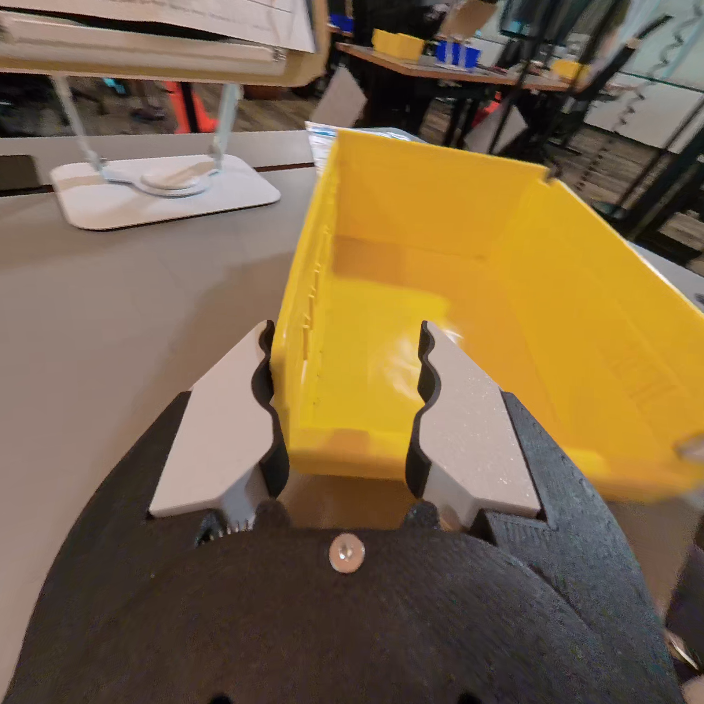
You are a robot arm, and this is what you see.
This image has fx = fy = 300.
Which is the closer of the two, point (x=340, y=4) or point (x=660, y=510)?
point (x=660, y=510)
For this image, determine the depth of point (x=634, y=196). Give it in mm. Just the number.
3267
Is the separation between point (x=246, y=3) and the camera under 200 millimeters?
No
